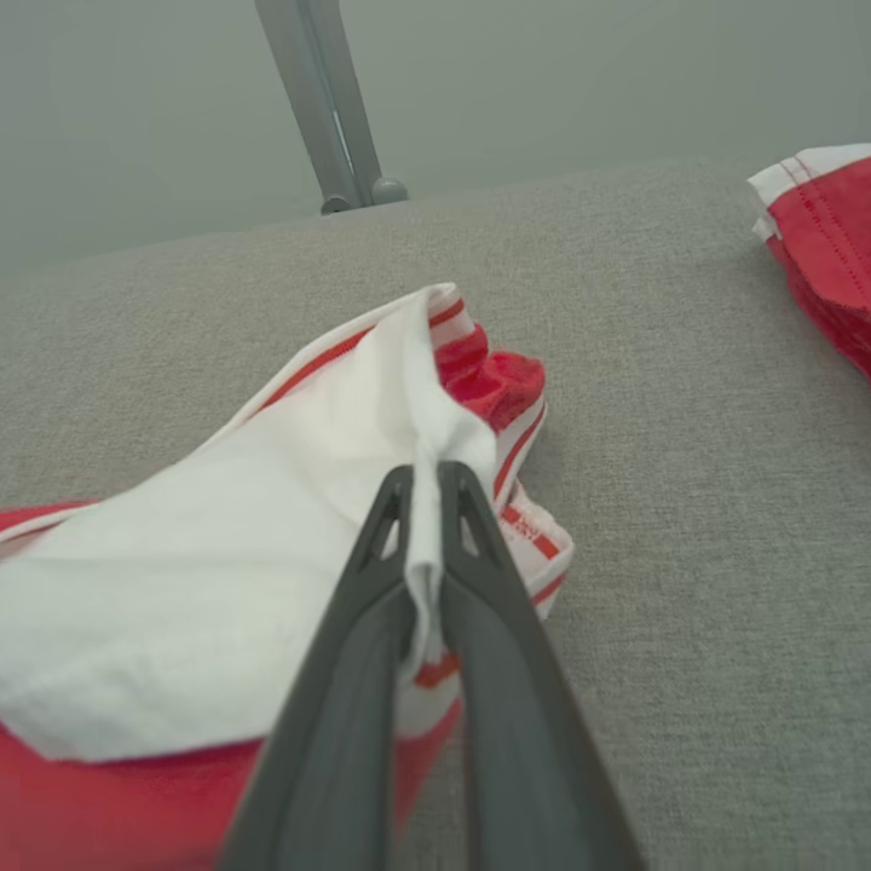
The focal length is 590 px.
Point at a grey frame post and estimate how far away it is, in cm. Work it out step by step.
Pixel: (340, 122)
Opposite edges: (293, 111), (359, 90)
Size in pixels = √((359 - 293)² + (111 - 90)²) = 69 px
Real size ≈ 6.5 cm
Depth = focal length × real size / size in pixels = 590 × 6.5 / 69 = 55.6 cm
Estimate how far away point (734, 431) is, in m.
0.197
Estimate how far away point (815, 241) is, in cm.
20.9
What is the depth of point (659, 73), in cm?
52.8
